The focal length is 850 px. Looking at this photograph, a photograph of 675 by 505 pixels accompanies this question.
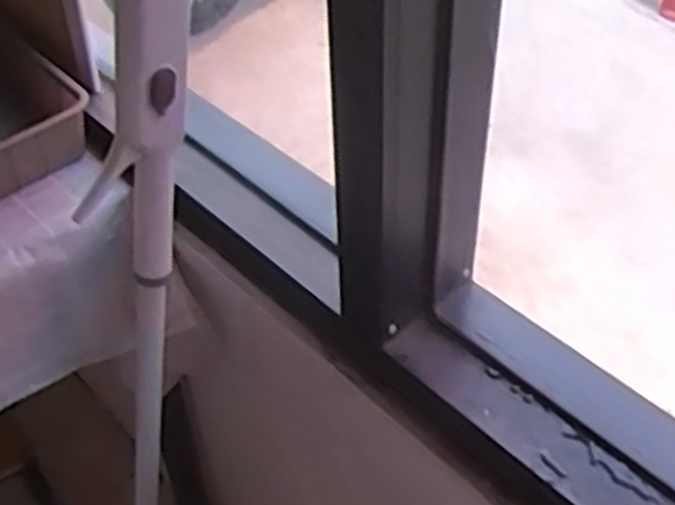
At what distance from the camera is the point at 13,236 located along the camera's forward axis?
30.51 inches

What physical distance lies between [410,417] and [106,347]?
1.128 feet

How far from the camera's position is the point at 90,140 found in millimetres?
828

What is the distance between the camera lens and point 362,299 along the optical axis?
0.610 metres

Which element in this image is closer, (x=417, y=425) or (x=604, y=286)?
(x=417, y=425)

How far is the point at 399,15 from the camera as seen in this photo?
0.439 m

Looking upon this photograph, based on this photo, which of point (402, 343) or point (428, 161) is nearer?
point (428, 161)

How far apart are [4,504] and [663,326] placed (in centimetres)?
124.0

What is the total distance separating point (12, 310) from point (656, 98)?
1.860 m

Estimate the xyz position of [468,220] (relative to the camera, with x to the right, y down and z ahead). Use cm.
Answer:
(9.1, -2.3, 59.8)

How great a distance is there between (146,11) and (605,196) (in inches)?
66.35

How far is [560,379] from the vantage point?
22.87 inches

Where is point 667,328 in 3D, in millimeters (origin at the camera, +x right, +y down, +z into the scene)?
(639, 147, 1678)

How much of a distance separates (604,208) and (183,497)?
3.868 ft

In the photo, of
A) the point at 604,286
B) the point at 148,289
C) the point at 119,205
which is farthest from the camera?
the point at 604,286

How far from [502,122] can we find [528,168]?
0.532 ft

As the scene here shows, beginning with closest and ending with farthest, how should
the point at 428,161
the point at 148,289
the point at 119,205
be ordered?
1. the point at 428,161
2. the point at 148,289
3. the point at 119,205

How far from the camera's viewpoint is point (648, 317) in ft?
5.570

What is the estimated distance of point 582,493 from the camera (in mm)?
531

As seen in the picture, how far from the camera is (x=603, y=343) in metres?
1.660

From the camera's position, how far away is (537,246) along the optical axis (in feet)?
6.131

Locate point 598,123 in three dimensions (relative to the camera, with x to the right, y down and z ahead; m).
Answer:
(0.647, -0.320, 2.123)
